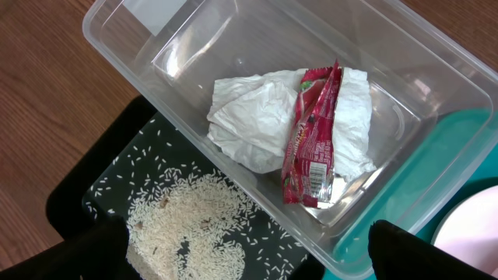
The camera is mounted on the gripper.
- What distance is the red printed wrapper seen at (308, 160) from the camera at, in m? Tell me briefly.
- Measured from the camera, the red printed wrapper seen at (308, 160) is 0.240 m away.
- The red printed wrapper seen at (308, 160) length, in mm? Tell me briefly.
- The longest side of the red printed wrapper seen at (308, 160) is approximately 128 mm.
